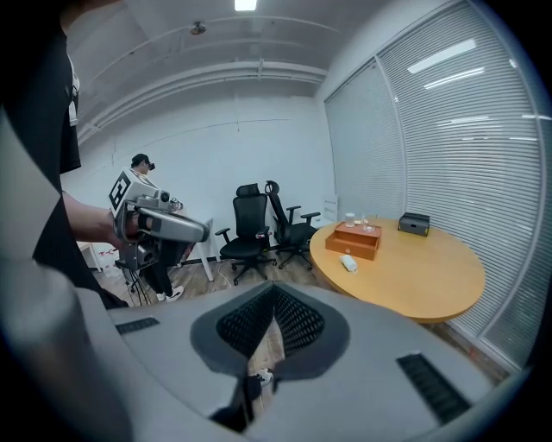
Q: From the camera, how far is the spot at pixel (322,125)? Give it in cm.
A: The spot at pixel (322,125) sits about 182.1 centimetres away.
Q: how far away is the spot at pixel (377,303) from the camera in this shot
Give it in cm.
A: Maybe 28.4 centimetres.
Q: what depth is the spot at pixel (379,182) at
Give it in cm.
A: The spot at pixel (379,182) sits about 113.9 centimetres away.
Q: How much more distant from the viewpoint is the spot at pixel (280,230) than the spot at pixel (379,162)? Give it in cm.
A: The gap is 52.8 centimetres.
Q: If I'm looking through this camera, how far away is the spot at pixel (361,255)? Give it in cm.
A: The depth is 51.0 centimetres.
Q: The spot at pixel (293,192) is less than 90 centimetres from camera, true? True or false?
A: false
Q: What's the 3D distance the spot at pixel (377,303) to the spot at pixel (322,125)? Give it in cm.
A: 238.3 centimetres
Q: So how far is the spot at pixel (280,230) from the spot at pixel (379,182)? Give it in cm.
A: Just about 123.3 centimetres.
